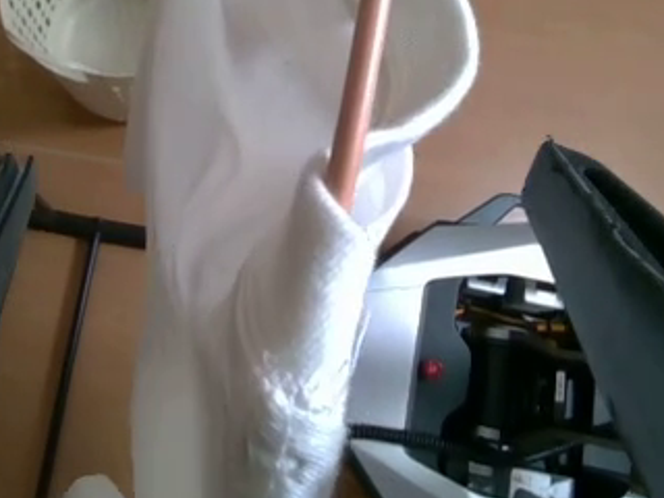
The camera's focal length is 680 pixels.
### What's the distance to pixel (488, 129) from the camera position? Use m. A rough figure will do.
1.37m

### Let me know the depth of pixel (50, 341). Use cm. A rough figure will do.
116cm

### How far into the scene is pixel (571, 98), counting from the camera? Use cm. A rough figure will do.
141cm

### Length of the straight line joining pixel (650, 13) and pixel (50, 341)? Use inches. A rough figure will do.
54in

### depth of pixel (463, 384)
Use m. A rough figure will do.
1.09m

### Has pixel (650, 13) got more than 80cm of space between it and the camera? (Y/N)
Y

